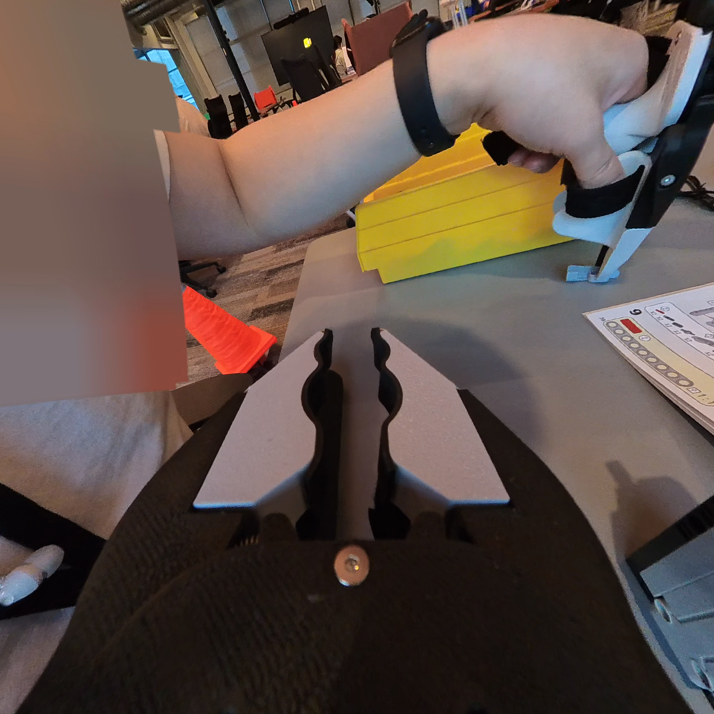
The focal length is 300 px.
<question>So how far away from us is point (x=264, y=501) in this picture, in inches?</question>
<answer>Roughly 2.5 inches from the viewpoint.</answer>
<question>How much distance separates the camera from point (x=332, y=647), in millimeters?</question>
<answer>42 millimeters or so.</answer>
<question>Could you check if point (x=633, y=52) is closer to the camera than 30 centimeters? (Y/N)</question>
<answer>Y</answer>
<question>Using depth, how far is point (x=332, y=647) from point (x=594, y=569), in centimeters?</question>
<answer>Just about 4.7 centimeters.</answer>
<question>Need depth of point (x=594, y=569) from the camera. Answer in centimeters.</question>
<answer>It's about 5.3 centimeters away.</answer>
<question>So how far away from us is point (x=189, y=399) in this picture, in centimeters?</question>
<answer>Roughly 47.3 centimeters.</answer>
